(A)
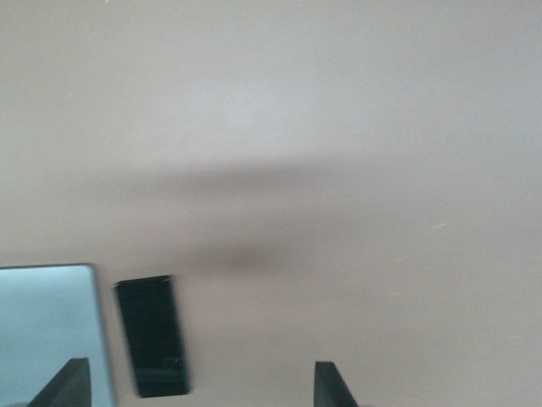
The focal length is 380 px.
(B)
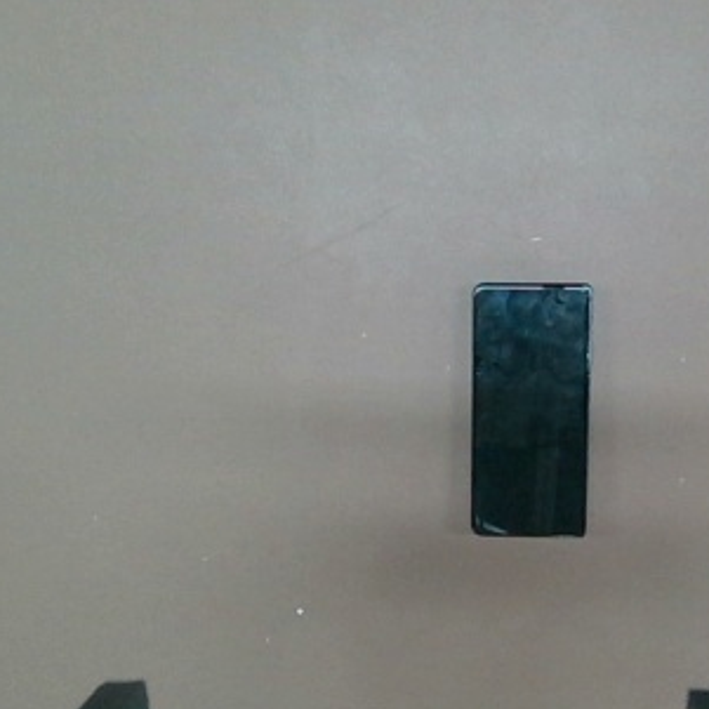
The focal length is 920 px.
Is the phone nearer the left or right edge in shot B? right
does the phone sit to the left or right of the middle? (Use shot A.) left
